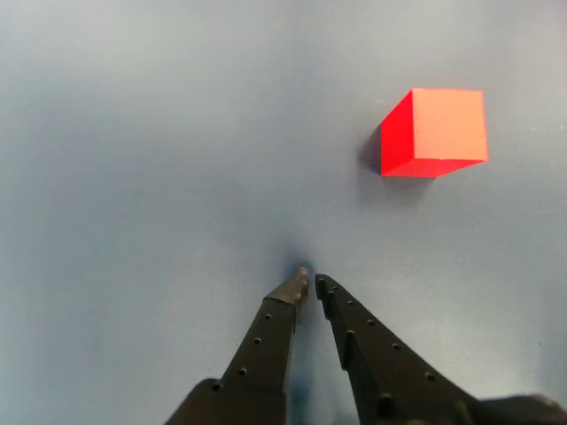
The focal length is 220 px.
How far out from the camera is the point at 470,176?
0.136 m

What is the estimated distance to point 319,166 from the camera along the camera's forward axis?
14.3 centimetres

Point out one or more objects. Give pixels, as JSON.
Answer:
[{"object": "red cube", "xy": [435, 131]}]

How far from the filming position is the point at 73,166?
0.517 feet

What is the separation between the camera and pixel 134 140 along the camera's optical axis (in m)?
0.155

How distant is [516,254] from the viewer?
0.430 ft

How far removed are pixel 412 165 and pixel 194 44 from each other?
0.549ft

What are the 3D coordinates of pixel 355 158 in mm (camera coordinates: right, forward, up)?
(51, 142, 35)

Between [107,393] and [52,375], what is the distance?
0.147 feet

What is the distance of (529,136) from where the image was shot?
13.4cm

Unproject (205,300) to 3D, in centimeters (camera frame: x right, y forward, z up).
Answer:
(-4.7, 14.5, -5.9)

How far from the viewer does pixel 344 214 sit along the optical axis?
14.1 cm

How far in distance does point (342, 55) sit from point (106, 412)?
29.1cm

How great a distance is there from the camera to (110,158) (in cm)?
15.6

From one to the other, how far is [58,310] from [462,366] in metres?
0.269
